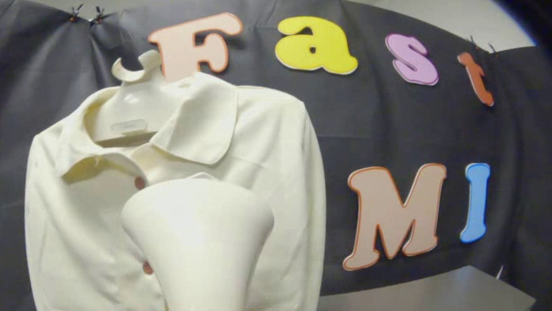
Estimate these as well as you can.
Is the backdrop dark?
Yes, the cloth behind everything is black.
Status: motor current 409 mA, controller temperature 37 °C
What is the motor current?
409 mA
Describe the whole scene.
A cream garment with a collar and brownish buttons hangs on a pale hanger, with a smooth, flared white object in front of it. Behind it, a black cloth carries large letters in several colors, including yellow, purple and blue. A pale surface is partly visible at the lower right.
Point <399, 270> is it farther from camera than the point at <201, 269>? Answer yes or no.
yes
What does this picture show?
A cream collared garment on a hanger is in front of a black cloth with colorful letters on it.
